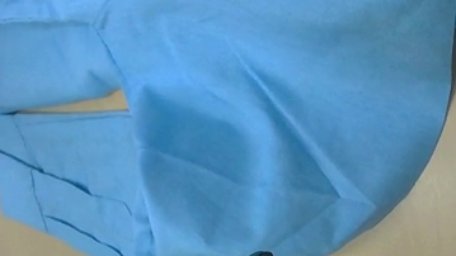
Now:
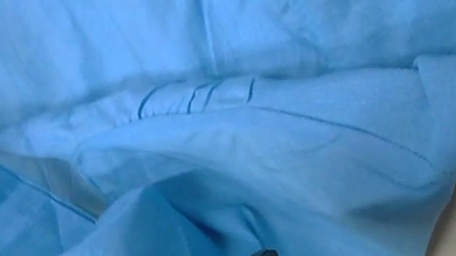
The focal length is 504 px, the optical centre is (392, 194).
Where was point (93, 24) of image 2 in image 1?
out of view
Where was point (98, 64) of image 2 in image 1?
out of view
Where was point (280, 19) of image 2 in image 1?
out of view
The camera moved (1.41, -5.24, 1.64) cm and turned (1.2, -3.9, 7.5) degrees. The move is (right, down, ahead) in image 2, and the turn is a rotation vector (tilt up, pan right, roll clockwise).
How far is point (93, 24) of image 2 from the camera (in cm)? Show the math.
Match in image 1: out of view, so can't triangulate
Depth by eye ~ 22.8 cm
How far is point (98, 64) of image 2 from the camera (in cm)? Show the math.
Match in image 1: out of view, so can't triangulate
Depth by eye ~ 23.8 cm
